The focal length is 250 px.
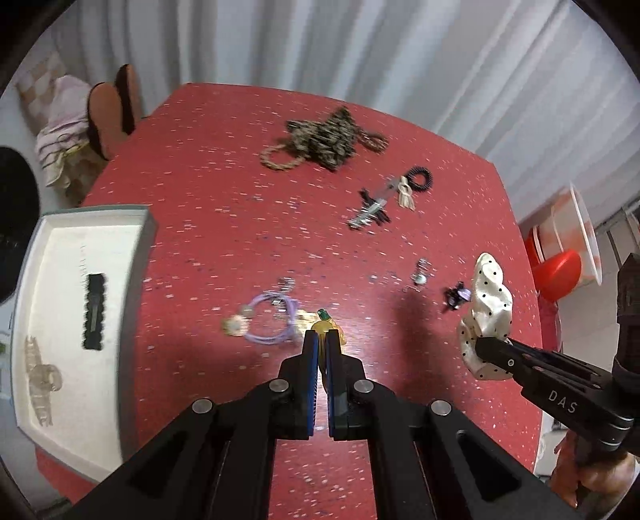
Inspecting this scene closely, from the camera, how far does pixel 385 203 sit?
30.0 cm

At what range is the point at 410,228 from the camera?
12.03 inches

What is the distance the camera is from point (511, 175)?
2.161 ft

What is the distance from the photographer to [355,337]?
0.771 ft

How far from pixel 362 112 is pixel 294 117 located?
0.479 feet

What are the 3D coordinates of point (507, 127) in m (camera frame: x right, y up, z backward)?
(0.558, 0.445, -0.489)

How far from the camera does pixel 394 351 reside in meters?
0.238

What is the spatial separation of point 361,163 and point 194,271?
0.883ft

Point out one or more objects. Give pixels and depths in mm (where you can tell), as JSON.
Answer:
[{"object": "black comb clip", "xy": [94, 306]}, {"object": "red table", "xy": [224, 192], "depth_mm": 266}]

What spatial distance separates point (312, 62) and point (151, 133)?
461 millimetres

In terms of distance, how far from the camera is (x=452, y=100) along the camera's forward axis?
47.1 cm

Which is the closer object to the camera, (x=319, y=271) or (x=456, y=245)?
(x=319, y=271)

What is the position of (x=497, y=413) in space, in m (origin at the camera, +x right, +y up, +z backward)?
(0.235, -0.188, -0.232)

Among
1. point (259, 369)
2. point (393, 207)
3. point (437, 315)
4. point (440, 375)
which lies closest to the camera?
point (259, 369)

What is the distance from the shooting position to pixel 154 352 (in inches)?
7.27

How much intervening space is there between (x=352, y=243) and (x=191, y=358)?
20.7 centimetres

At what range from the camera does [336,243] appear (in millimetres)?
271

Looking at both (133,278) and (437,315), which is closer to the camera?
(133,278)
